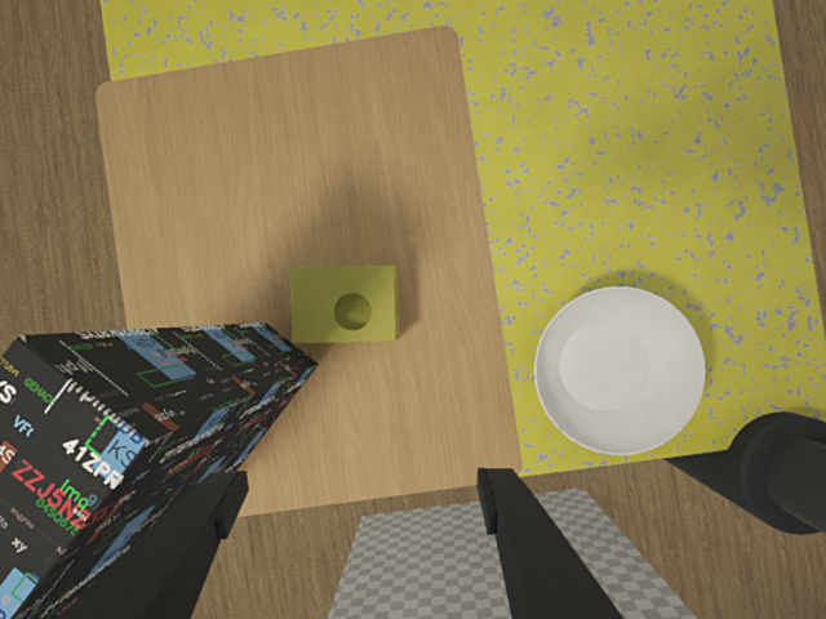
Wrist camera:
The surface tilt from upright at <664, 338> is 45 deg.
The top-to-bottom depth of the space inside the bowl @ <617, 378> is 1.2 in.
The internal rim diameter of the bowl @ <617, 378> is 4.7 in.
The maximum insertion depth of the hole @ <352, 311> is 0.6 in.
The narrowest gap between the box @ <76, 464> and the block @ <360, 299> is 0.4 in.
